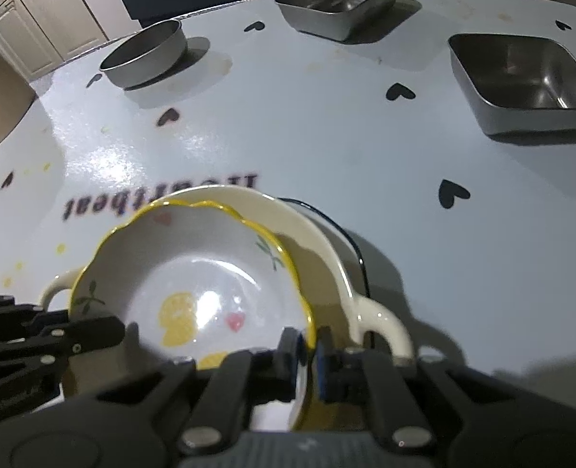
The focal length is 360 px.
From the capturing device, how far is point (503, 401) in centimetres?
6.1

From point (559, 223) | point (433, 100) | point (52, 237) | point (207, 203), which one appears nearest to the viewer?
point (207, 203)

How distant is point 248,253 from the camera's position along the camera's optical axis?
0.563 feet

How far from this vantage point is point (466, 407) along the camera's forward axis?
0.194 ft

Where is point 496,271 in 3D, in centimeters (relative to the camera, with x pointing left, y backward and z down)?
(-13.8, -20.7, 2.4)

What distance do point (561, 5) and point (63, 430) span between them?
673 mm

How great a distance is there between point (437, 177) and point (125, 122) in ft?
1.10

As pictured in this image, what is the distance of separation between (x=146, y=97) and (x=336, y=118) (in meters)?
0.24

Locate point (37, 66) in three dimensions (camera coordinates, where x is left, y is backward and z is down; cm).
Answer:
(202.4, -208.5, -136.9)

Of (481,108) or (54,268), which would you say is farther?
(54,268)

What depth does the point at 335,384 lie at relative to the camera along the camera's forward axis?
0.09 m

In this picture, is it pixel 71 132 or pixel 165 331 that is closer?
pixel 165 331

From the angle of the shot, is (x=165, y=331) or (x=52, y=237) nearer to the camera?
(x=165, y=331)

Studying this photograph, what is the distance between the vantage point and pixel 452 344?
19.4cm

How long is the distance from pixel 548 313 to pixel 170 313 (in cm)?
23.6

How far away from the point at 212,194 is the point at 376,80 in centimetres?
21.8

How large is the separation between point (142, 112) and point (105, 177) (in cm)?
9.0

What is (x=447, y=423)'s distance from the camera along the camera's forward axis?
0.06m

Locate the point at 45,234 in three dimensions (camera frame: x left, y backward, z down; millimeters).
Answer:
(264, -321, -3)

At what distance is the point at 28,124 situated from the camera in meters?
0.46

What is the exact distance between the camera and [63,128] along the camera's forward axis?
0.41 metres

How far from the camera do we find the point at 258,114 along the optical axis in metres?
0.32

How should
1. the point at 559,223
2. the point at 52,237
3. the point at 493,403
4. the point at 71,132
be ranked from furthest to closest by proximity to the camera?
the point at 71,132 > the point at 52,237 > the point at 559,223 > the point at 493,403
